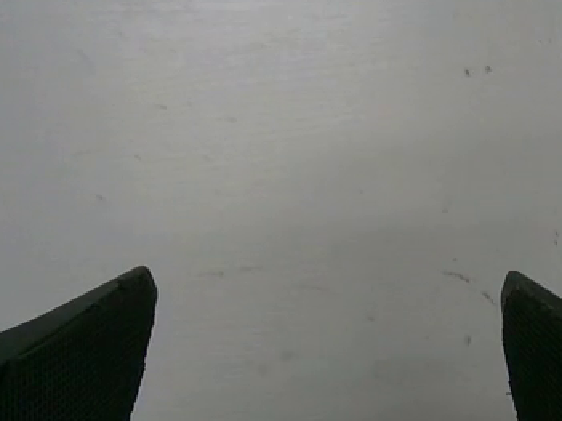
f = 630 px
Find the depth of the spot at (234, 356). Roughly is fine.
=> The z-distance from the camera to the spot at (234, 356) is 0.35 metres.
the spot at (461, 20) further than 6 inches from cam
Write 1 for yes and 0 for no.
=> 1
